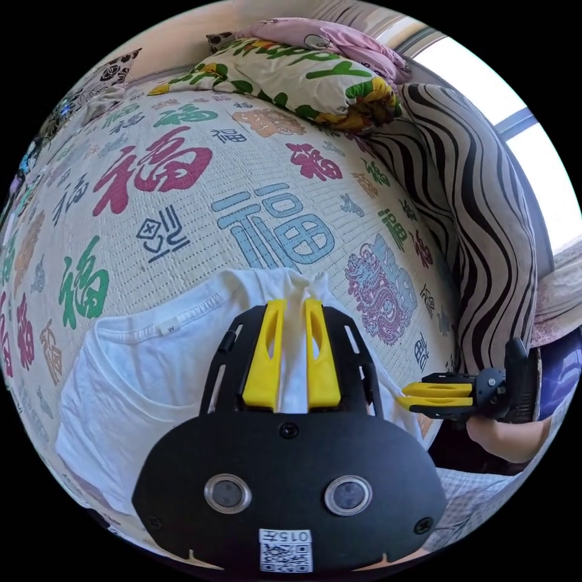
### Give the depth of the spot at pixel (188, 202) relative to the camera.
18.6 centimeters

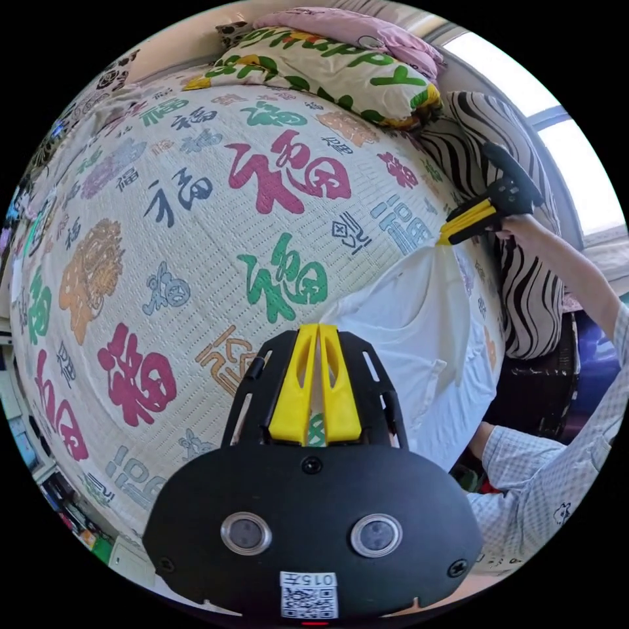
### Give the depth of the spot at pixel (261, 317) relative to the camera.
23.1 centimeters

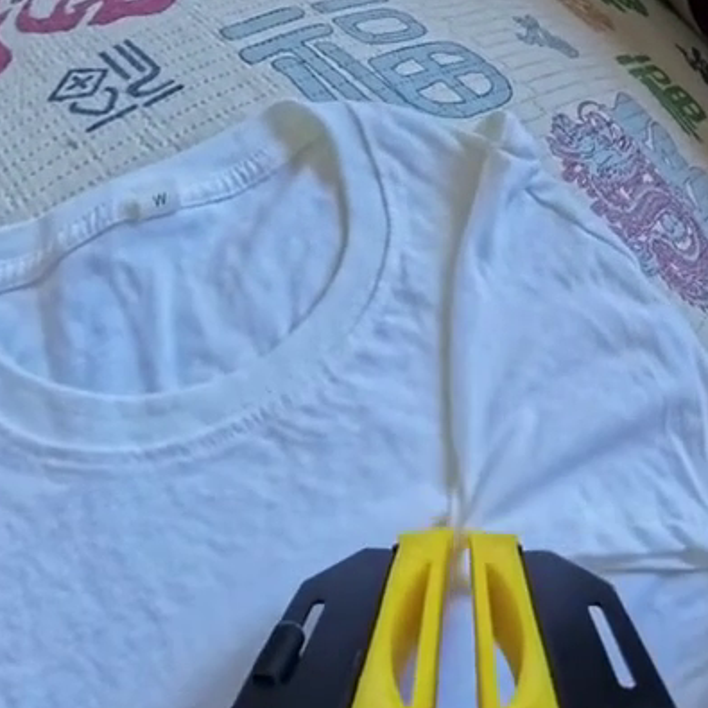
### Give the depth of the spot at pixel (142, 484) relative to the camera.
17.9 centimeters

